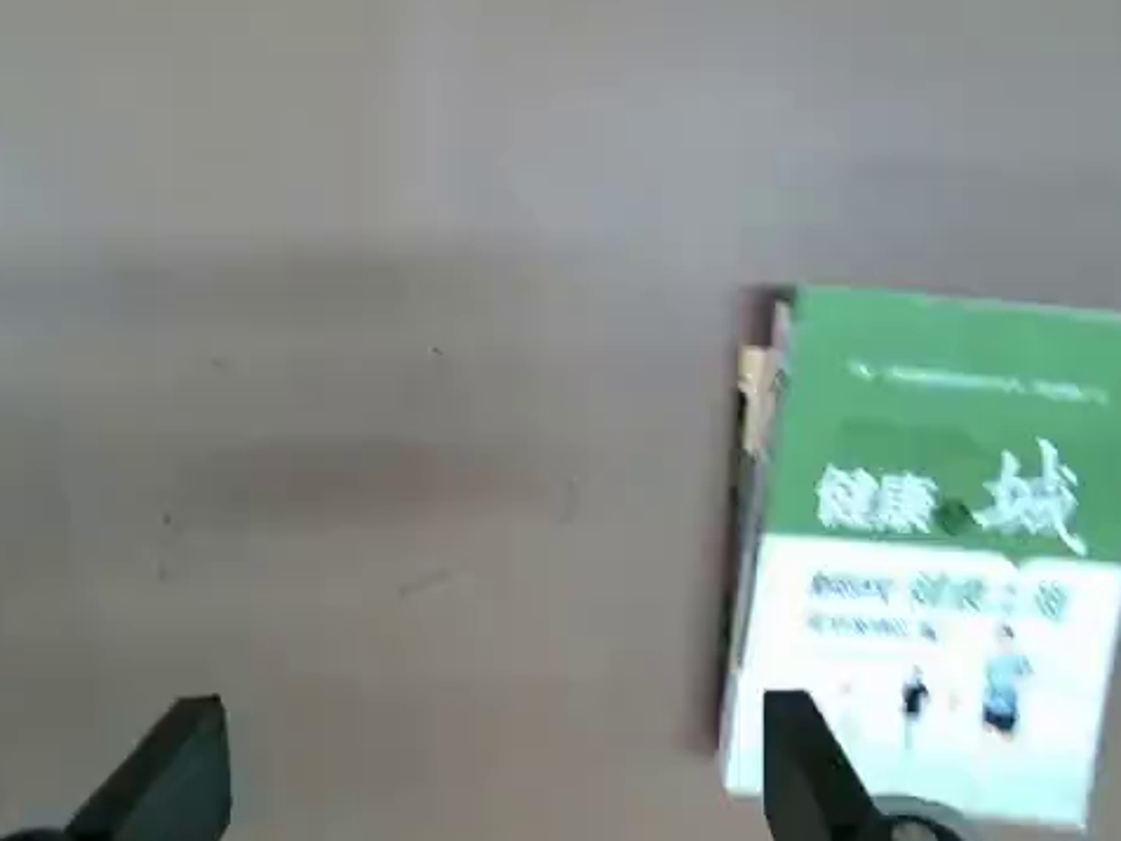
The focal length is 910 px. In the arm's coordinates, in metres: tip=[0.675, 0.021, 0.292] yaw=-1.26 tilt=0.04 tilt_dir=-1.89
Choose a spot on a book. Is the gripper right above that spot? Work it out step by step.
Book: pixel (950, 496)
Where the gripper would land: (519, 411)
Error right in the image ~ 0.193 m
Error up in the image ~ -0.035 m
Image right, in the arm's axes = (cos(yaw), sin(yaw)) = (cos(-1.26), sin(-1.26)) = (0.306, -0.952)
Image up, in the arm's axes = (-sin(yaw), cos(yaw)) = (0.952, 0.306)
Move = error right * image right + error up * image up = 0.193 * (0.306, -0.952) + (-0.035) * (0.952, 0.306) = (0.026, -0.194) m
New position = tip + move = (0.675, 0.021) + (0.026, -0.194) = (0.701, -0.173) m
Length of the move = sqrt(0.026**2 + (-0.194)**2) = 0.196 m
Lined up (within 0.02 m)? 0.196 >= 0.02, so no
